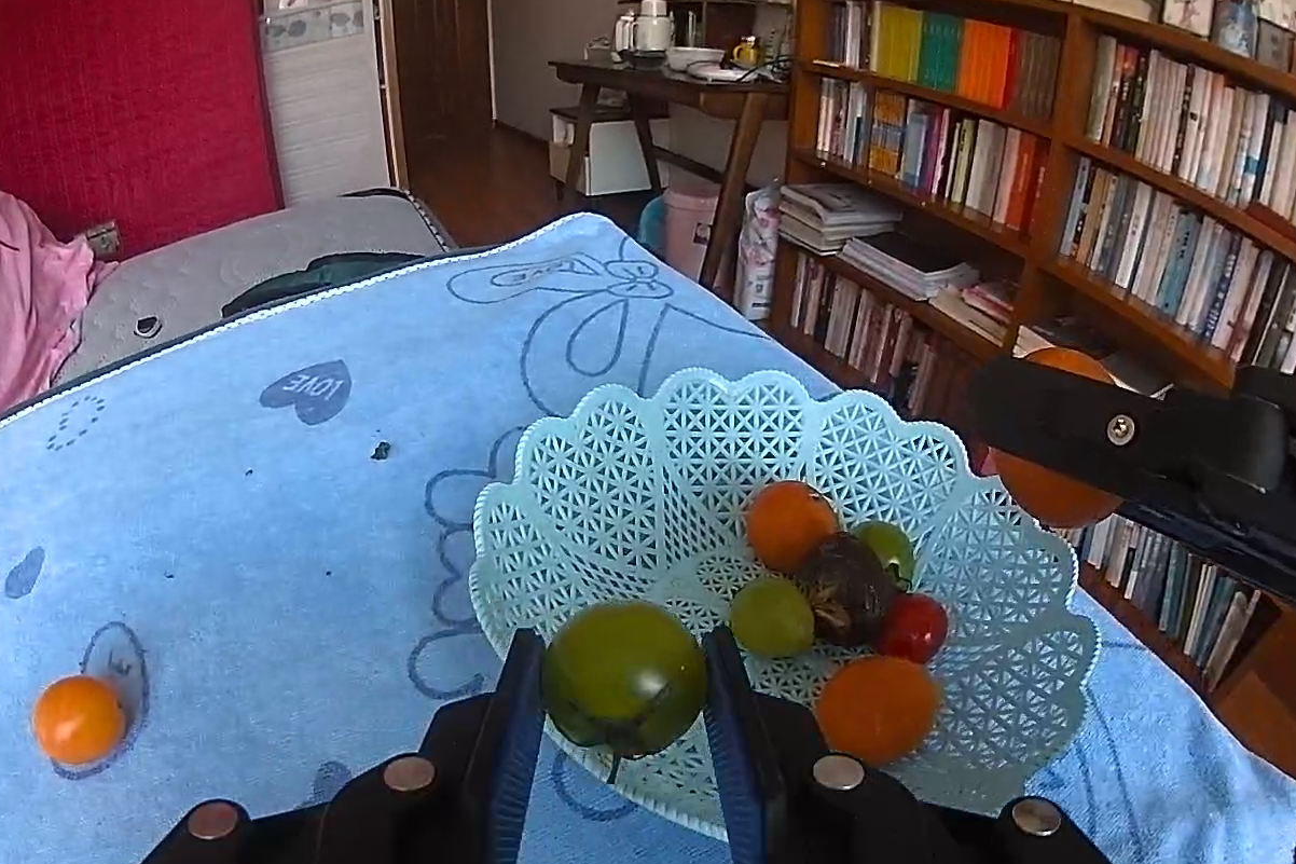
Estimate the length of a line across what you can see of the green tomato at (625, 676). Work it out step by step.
True size ≈ 2.8 cm
Edge pixels: (625, 602), (625, 756)
Size in the image = 756 - 602 = 154 px
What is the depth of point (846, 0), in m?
1.318
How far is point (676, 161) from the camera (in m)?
2.523
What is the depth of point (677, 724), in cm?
11.0
